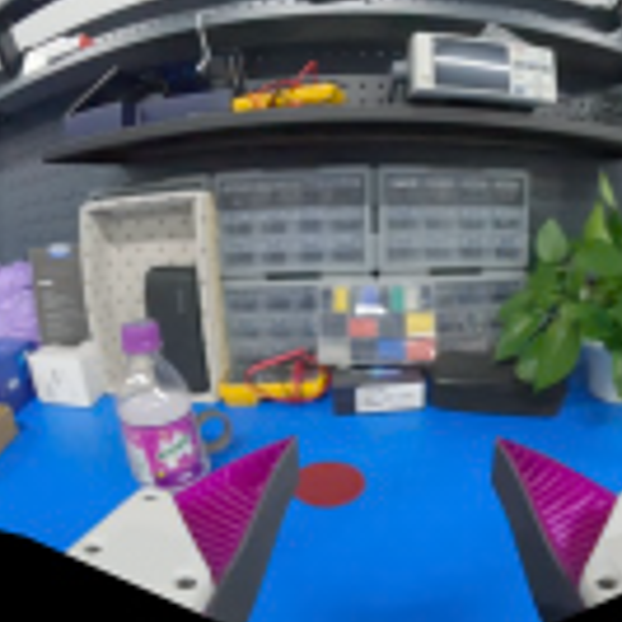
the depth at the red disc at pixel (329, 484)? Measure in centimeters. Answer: About 45.2 cm
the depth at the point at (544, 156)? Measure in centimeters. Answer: About 77.1 cm
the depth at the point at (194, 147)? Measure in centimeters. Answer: About 76.2 cm
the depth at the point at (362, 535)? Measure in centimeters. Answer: About 36.6 cm
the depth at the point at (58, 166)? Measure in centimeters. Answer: About 88.4 cm
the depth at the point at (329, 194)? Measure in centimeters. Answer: About 67.6 cm
